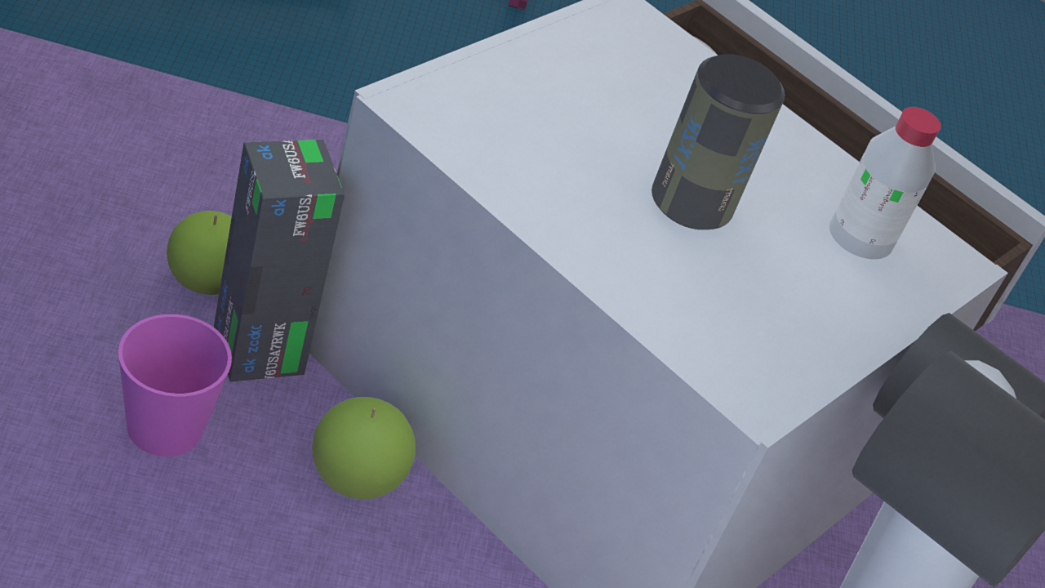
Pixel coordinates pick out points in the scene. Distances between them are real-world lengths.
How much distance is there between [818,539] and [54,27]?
85.80 inches

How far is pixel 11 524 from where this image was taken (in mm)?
1255

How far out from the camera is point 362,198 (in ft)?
4.302

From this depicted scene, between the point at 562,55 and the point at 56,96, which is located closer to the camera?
the point at 562,55

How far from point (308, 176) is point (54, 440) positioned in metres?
0.294

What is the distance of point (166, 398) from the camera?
4.157ft

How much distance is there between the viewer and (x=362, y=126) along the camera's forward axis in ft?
4.183

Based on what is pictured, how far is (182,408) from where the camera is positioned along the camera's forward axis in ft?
4.205

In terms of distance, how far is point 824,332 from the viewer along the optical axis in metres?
1.203

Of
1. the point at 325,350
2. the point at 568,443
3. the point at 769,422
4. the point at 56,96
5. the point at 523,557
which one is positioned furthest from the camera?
the point at 56,96

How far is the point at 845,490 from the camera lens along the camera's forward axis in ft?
4.578

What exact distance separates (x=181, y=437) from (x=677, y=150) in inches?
17.88

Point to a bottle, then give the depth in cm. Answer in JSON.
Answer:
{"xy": [887, 186], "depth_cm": 122.9}

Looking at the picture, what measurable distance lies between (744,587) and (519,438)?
9.09 inches

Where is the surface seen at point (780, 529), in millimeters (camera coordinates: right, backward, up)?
(203, -1304, -186)

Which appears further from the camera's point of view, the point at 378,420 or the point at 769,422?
the point at 378,420

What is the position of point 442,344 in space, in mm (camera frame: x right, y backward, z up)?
(-63, -1310, -40)

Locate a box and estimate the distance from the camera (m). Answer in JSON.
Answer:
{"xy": [277, 256], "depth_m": 1.315}

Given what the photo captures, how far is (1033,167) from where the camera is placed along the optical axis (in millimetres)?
3619
